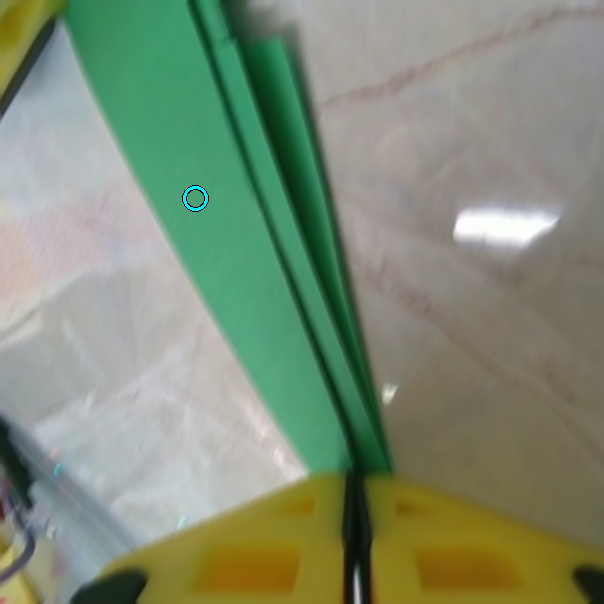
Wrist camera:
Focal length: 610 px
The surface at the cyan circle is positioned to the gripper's left.
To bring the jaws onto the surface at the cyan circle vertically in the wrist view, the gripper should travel 1.7 in up.
